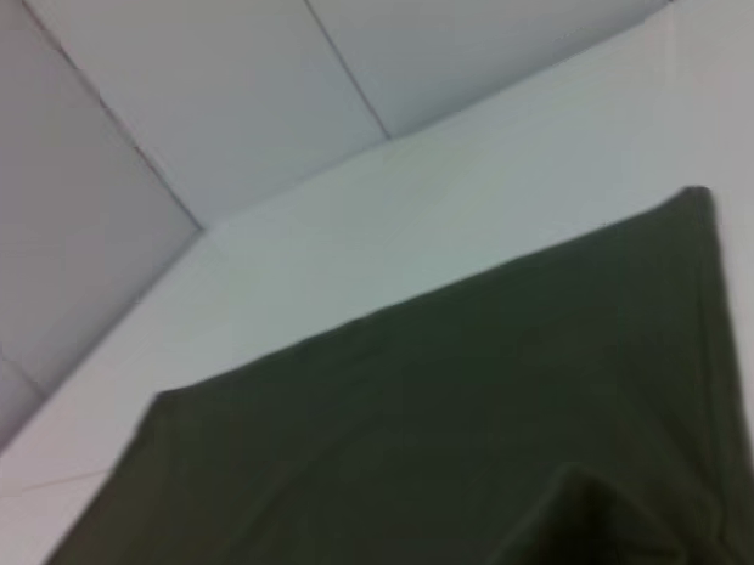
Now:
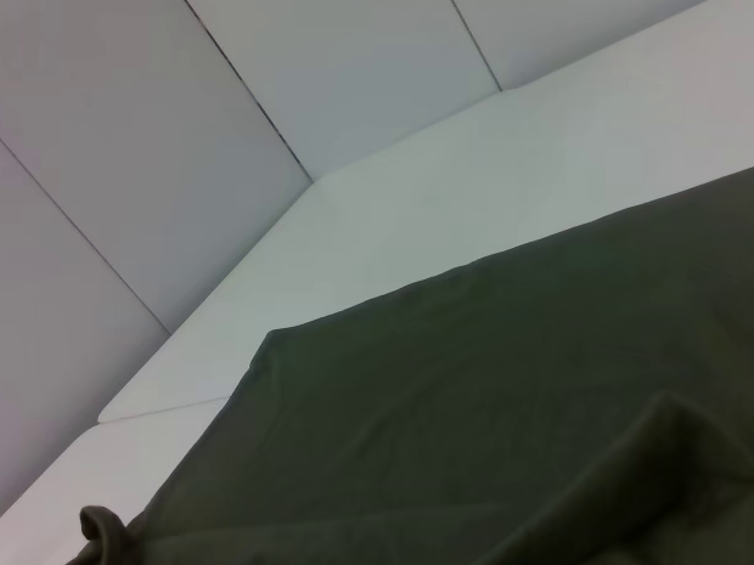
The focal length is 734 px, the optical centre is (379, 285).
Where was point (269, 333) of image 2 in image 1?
[155, 395]
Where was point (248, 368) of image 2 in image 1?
[130, 437]
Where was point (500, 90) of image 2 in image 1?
[387, 138]
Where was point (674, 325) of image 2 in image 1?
[571, 379]
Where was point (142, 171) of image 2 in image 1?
[11, 223]
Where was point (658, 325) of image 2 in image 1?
[556, 379]
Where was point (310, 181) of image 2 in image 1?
[199, 229]
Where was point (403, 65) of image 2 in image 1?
[291, 111]
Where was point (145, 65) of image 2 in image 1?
[13, 110]
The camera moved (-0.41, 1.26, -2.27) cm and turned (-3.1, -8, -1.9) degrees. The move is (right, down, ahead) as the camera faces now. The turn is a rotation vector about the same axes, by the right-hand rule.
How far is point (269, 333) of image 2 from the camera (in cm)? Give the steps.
Same point in image 1: (155, 395)
Lens distortion: small
Without the rotation = (155, 395) rotated by (3.1, 8, 1.9) degrees = (261, 346)
Disparity in y = 346 − 333 = 13 px
Pixels from centre = 346 − 285 = 61 px
Depth = (focal length × move down − pixels from centre × move ahead) / disparity = (734 × 1.26 − 61 × (-2.27)) / 13 = (924.84 − (-138.47)) / 13 = 1063.31 / 13 = 81.8 cm
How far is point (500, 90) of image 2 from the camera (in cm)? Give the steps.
Same point in image 1: (387, 138)
Lens distortion: small
Without the rotation = (387, 138) rotated by (3.1, 8, 1.9) degrees = (497, 96)
Disparity in y = 96 − 90 = 6 px, too small to triangulate
Estimated depth ≈ 105.7 cm
